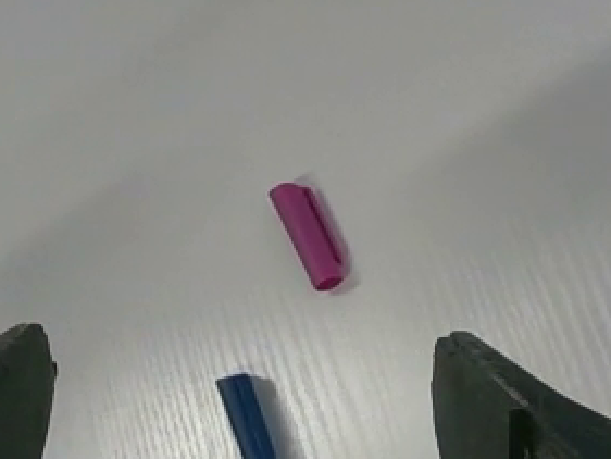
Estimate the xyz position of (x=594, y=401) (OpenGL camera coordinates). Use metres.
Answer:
(0.083, -0.050, -0.248)

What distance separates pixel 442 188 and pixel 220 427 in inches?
4.47

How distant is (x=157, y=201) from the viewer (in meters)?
0.343

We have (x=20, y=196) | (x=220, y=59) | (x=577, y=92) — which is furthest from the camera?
(x=20, y=196)

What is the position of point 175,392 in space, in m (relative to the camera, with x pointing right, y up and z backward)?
(-0.048, -0.060, -0.313)

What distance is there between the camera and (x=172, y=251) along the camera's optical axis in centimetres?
33.2

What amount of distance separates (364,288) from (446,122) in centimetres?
6.3

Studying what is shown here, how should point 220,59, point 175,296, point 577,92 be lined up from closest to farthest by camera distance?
point 577,92, point 175,296, point 220,59

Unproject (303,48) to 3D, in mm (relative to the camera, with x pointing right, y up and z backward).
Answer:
(-1, 70, -333)

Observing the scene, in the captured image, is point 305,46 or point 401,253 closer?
point 401,253

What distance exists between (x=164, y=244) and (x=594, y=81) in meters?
0.168

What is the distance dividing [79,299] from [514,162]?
181mm

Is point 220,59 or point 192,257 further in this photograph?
point 220,59

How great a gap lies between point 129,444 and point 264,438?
6.1 cm

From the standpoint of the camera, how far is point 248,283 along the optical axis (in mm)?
312

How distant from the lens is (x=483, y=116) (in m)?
0.290

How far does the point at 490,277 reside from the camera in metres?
0.273

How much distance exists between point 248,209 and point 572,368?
0.429ft

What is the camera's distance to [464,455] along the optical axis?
127 millimetres

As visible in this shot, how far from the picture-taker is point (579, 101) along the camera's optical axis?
27.7 centimetres

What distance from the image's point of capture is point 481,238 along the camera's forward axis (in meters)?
0.278

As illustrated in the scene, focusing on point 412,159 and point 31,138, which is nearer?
point 412,159

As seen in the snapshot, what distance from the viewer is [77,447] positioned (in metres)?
0.325
